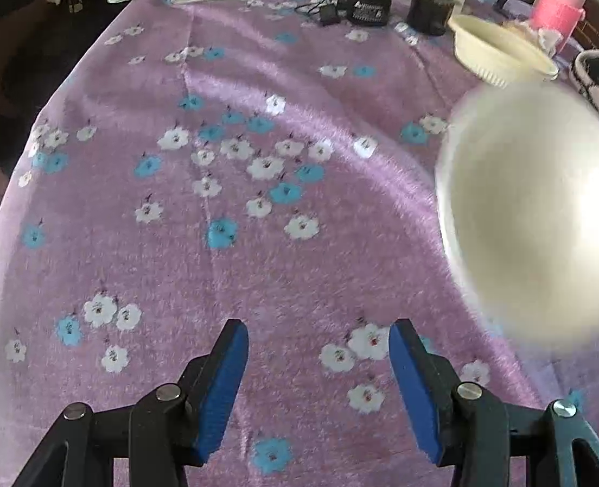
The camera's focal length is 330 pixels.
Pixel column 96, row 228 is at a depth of 0.223 m.
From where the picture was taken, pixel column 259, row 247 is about 0.223 m away.
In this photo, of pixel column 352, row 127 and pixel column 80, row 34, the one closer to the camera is pixel column 352, row 127.
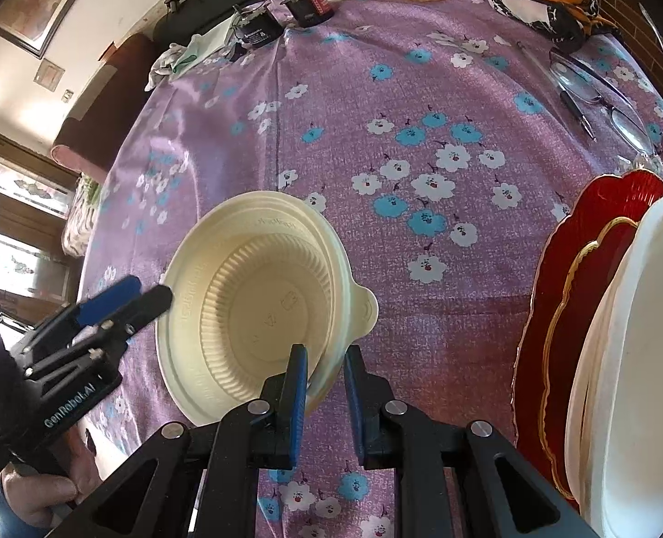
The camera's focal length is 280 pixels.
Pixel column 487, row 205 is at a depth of 0.157 m.
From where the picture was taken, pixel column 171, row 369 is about 0.159 m away.
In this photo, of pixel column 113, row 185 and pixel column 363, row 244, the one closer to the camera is pixel column 363, row 244.
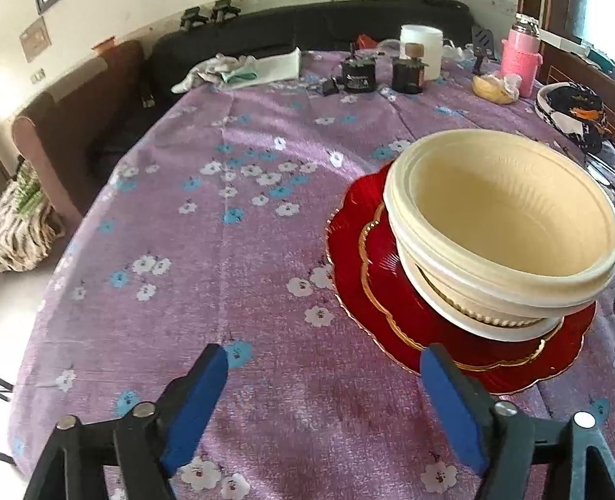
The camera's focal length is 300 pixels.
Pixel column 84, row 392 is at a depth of 0.179 m.
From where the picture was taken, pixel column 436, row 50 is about 0.456 m away.
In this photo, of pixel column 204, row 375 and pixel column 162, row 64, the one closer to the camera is pixel column 204, row 375.
